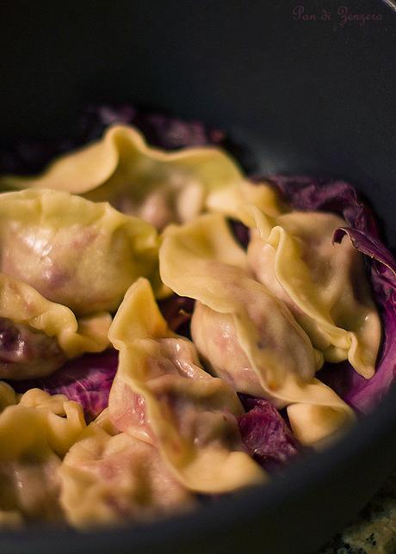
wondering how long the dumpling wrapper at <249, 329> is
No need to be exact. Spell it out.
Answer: Nine centimetres.
